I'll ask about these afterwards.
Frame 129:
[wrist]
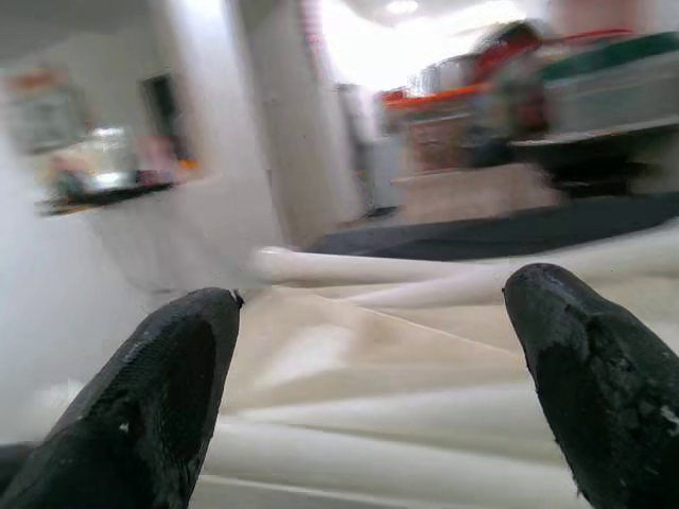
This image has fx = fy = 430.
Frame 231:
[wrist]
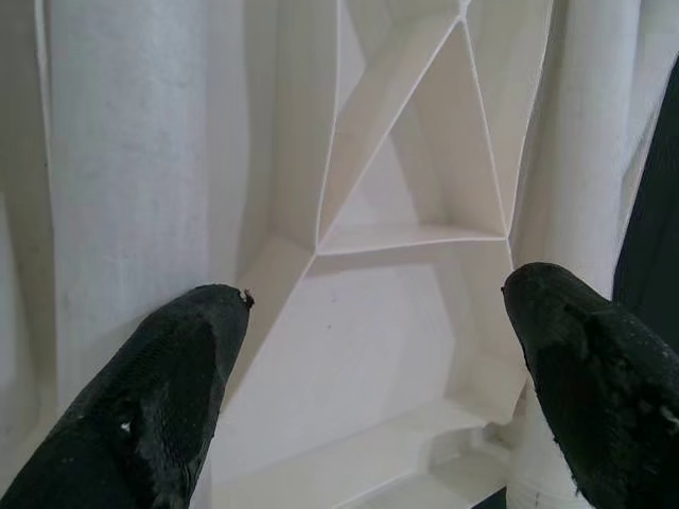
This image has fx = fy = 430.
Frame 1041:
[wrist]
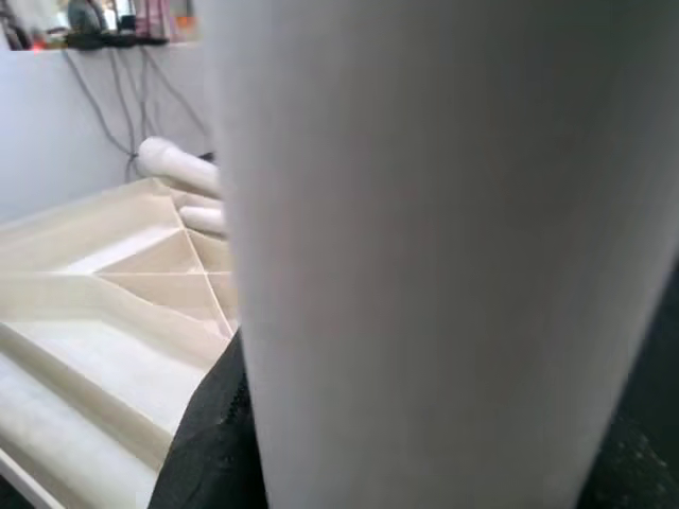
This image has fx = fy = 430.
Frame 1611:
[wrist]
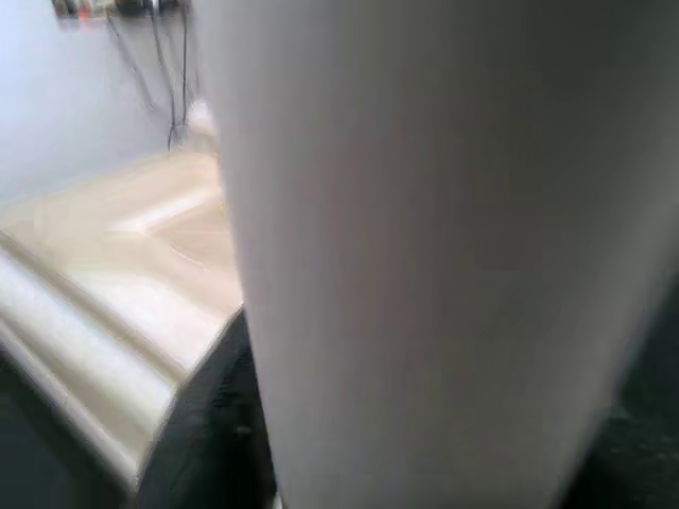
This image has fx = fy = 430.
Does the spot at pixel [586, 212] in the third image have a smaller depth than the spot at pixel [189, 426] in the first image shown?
Yes.
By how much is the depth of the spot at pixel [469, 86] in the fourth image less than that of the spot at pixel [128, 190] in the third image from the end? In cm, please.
4.2
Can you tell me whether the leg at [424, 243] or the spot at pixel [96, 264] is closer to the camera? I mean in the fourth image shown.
leg at [424, 243]
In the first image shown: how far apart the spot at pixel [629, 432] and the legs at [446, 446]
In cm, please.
18.5
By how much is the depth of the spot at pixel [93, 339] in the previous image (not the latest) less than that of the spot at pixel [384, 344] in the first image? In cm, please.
10.9
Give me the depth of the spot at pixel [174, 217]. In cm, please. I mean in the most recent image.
40.3
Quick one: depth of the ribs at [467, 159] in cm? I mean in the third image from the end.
15.8
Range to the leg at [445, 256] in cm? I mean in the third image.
4.7
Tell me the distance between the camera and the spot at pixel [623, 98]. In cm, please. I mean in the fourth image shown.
4.0
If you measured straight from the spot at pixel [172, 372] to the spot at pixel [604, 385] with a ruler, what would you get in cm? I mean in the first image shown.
6.6
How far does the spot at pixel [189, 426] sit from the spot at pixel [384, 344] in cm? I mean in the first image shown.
31.6
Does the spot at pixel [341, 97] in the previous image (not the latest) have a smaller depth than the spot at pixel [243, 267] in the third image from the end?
Yes.
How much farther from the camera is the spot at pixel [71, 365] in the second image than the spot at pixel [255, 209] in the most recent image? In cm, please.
3.1
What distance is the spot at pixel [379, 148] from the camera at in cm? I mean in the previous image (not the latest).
4.4
